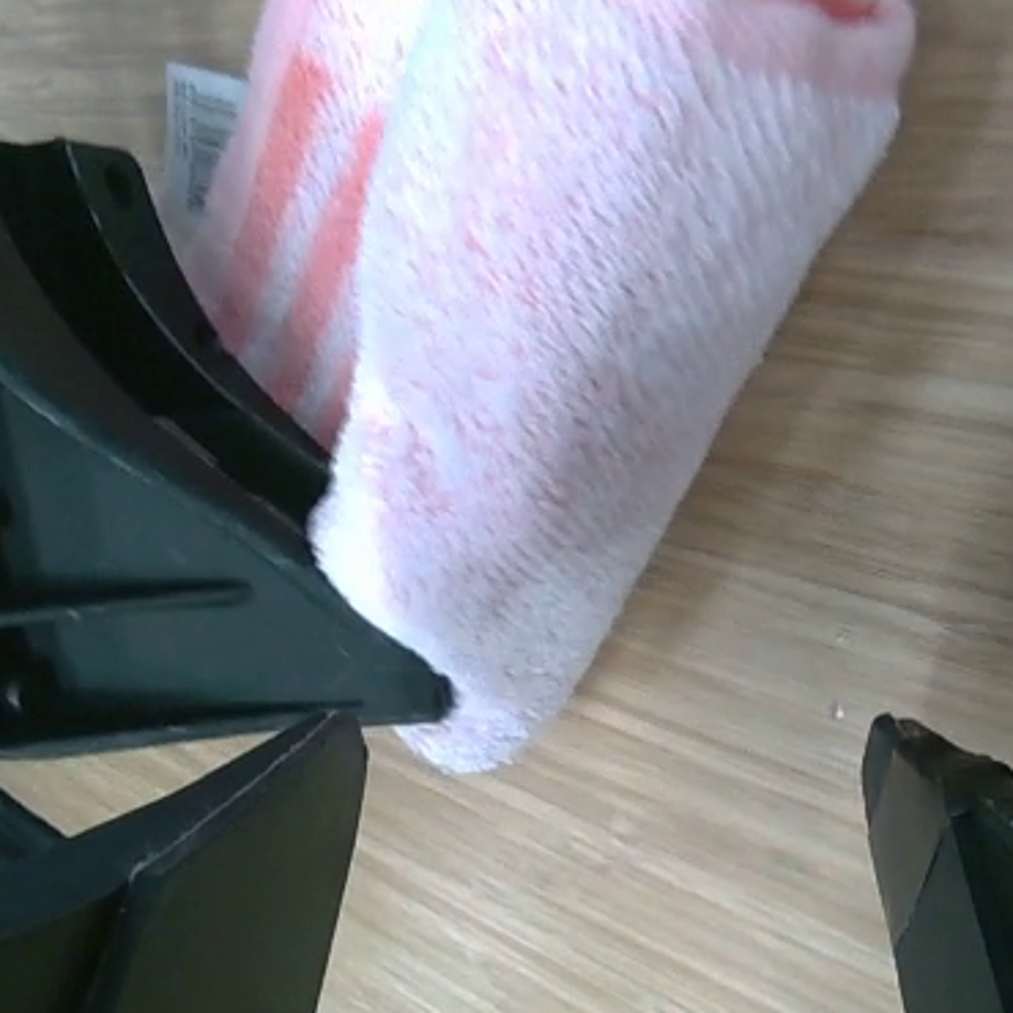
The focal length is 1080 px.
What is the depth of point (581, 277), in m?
0.12
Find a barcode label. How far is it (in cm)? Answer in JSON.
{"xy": [201, 99], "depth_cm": 22.4}
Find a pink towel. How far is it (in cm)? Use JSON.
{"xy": [524, 209], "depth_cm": 12.1}
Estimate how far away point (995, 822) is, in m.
0.10
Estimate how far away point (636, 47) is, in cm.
11.1
